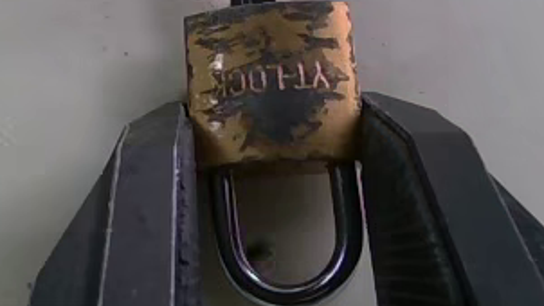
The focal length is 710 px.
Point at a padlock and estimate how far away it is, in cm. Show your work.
Pixel: (272, 71)
Edge pixels: (192, 115), (359, 109)
Apparent size = √((359 − 192)² + (115 − 109)²) = 167 px
Real size ≈ 2.2 cm
Depth = focal length × real size ÷ apparent size = 710 × 2.2 ÷ 167 = 9.4 cm
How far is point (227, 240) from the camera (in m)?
0.097
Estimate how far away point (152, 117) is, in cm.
9.3
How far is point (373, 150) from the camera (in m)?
0.087
